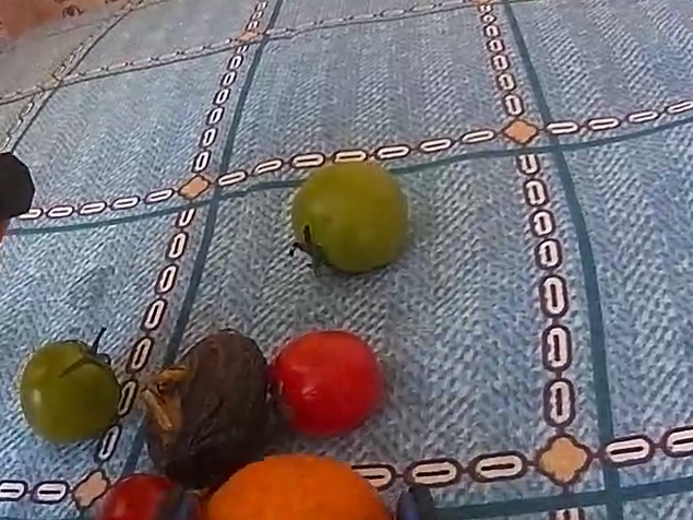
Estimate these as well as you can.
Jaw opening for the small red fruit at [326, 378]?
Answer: Approximately 25 millimeters
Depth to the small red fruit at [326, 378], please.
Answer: Approximately 161 millimeters
